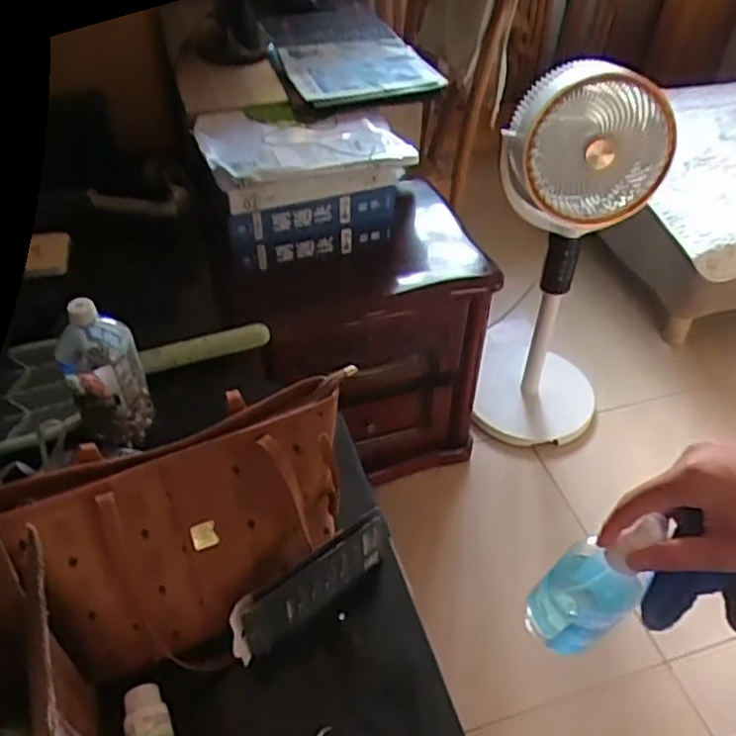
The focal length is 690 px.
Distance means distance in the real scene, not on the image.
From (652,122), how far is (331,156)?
57.1cm

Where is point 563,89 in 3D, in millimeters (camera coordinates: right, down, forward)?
(321, -458, 1135)

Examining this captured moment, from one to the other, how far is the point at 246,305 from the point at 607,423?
3.034ft

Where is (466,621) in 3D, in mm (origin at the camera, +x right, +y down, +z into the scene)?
(219, 564, 1535)

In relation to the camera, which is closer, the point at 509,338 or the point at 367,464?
the point at 367,464

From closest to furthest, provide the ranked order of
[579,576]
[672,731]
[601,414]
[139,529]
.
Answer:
[579,576], [139,529], [672,731], [601,414]

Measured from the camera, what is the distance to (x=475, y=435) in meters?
1.52

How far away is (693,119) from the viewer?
190.3 centimetres

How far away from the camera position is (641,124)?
3.965ft

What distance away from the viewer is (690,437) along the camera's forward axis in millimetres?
1705

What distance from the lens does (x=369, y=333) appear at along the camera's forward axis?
48.25 inches

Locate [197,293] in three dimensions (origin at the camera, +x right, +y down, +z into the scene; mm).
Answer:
(-333, -146, 1348)

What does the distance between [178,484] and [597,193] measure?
0.92m

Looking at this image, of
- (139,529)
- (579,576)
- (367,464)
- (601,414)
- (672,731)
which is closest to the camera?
(579,576)

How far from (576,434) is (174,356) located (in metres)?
0.98

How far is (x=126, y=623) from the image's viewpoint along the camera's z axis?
0.64m

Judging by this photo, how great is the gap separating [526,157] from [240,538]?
819 mm

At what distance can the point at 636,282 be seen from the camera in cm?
161.8

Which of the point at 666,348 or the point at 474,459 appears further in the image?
the point at 666,348

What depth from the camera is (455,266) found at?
1.21 m

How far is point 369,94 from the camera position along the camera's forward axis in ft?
3.79

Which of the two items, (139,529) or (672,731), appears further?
(672,731)

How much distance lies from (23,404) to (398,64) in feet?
2.73
